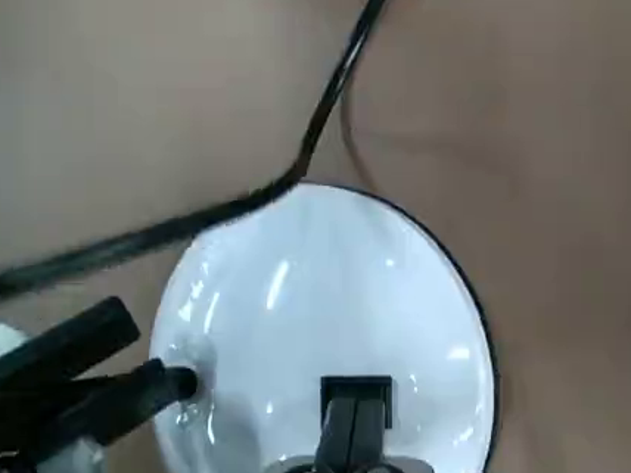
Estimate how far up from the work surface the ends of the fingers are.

The drop is 3.8 cm.

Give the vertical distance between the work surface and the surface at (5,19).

It's 0.0 cm up.

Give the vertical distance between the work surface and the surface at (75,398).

Its height is 6.3 cm.

